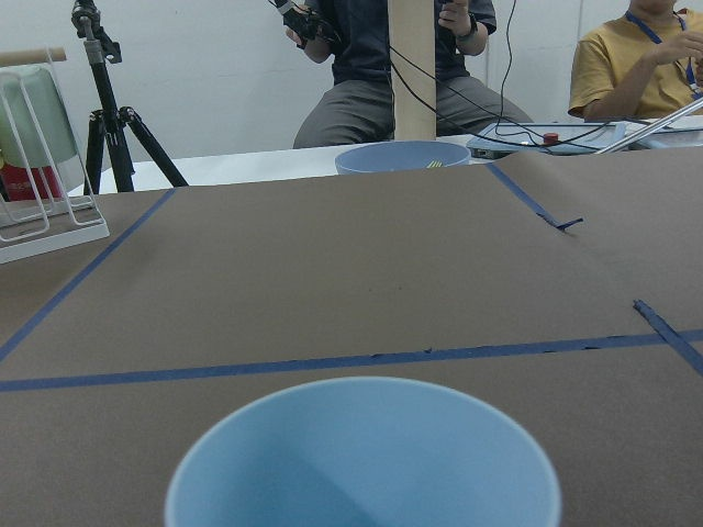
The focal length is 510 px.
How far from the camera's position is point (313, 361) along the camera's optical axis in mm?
289

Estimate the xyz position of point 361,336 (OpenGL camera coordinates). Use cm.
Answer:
(0.6, -4.2, -30.9)

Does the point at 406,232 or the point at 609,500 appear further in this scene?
the point at 406,232

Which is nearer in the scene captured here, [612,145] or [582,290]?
[582,290]

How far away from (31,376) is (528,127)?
112.3cm

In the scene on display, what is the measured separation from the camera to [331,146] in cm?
135.8

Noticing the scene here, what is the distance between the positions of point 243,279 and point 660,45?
4.874 feet

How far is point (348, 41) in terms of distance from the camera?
1588 millimetres

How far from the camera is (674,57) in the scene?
53.82 inches

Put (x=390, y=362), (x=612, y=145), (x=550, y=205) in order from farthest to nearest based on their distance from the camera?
(x=612, y=145)
(x=550, y=205)
(x=390, y=362)

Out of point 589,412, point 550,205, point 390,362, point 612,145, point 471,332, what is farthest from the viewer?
point 612,145

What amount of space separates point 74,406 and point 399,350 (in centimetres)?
17.7

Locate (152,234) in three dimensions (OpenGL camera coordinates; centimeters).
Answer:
(-19.7, 3.2, -50.3)

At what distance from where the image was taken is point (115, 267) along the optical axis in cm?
43.5

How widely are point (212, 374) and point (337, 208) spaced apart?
28.3cm

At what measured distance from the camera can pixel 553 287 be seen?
1.135 ft

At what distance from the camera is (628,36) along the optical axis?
154.6 cm

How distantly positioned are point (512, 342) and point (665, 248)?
184mm

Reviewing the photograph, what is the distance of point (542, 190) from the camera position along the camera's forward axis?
0.532m

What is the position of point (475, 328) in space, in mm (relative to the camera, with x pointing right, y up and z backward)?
(74, -38, -307)

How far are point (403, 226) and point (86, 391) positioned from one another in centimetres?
29.0

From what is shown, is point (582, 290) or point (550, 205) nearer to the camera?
point (582, 290)

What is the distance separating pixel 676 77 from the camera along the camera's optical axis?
143.8 cm
